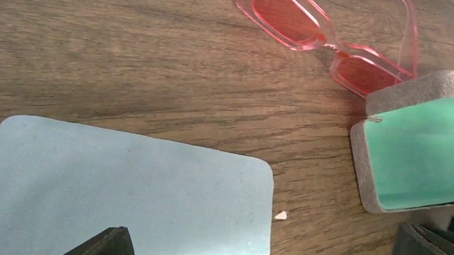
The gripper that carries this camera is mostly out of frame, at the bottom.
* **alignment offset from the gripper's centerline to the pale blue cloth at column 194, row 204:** left by 0.037 m, down by 0.038 m
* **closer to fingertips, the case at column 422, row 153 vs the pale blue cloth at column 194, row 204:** the pale blue cloth
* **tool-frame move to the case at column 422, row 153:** right by 0.138 m, down by 0.064 m, forward by 0.168 m
